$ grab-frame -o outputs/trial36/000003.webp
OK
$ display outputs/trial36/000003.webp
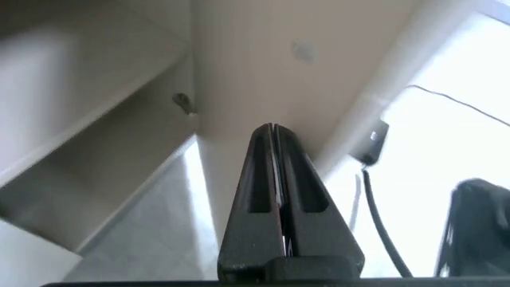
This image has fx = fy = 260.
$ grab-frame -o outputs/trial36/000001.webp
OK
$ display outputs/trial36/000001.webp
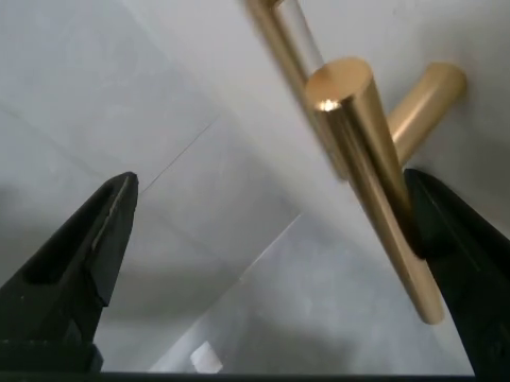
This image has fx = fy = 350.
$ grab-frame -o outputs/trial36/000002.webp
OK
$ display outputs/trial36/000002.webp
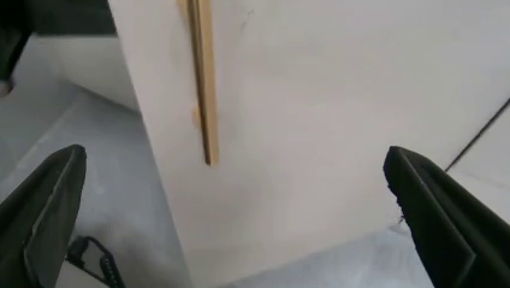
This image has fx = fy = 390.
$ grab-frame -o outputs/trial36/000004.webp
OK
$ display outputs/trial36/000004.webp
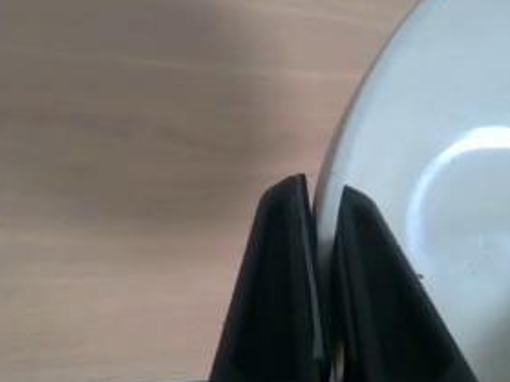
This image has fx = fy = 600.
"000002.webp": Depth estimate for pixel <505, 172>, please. The depth is 55.7 cm.
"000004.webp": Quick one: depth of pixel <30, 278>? It's about 26.3 cm away.
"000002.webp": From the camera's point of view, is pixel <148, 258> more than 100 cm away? nope
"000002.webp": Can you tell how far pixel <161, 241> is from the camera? About 80.4 cm from the camera.
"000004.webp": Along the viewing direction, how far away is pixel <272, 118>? Estimated at 31.2 cm.
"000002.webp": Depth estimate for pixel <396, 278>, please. Pixel <396, 278> sits about 77.5 cm away.
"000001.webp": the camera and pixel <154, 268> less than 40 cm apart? nope
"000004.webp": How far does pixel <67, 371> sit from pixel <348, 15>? 23.3 cm or so.
